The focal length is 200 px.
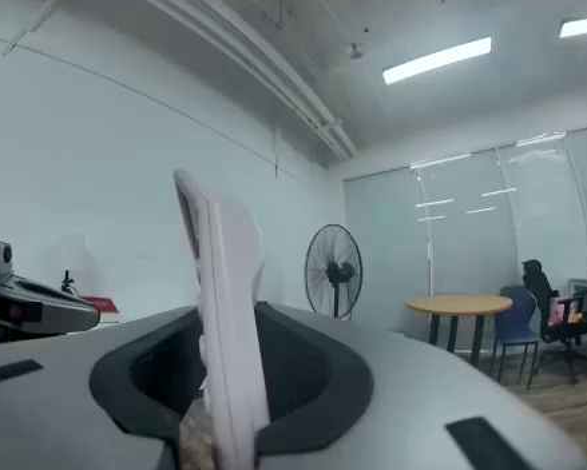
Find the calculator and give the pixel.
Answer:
(219, 303)

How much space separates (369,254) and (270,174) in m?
1.67

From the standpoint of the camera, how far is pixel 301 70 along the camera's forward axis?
6.575ft

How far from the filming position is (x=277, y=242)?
2.04 meters

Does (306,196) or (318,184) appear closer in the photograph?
(306,196)

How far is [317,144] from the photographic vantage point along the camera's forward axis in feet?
9.94

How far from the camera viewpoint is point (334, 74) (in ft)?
7.25

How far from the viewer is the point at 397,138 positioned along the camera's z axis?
2632 millimetres

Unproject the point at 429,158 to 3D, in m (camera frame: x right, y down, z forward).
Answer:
(1.821, -0.914, 2.401)

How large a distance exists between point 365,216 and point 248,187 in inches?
69.68

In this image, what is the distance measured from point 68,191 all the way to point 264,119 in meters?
1.92

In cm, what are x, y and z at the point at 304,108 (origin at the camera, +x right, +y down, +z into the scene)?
(16.5, -130.7, 189.9)

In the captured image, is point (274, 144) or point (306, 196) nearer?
point (274, 144)

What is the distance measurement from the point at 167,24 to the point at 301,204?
7.734 ft

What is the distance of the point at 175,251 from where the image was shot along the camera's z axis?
1144 mm

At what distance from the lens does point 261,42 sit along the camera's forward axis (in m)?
1.11

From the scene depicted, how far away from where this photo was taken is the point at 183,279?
46.75 inches

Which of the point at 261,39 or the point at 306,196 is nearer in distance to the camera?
the point at 261,39
